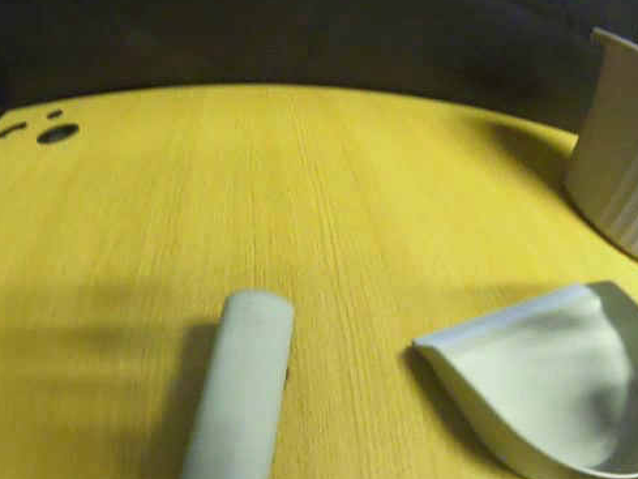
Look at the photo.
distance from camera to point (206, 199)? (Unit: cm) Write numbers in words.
thirty-five centimetres
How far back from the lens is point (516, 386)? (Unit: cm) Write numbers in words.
twenty-five centimetres
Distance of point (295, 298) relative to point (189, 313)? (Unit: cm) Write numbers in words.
seven centimetres
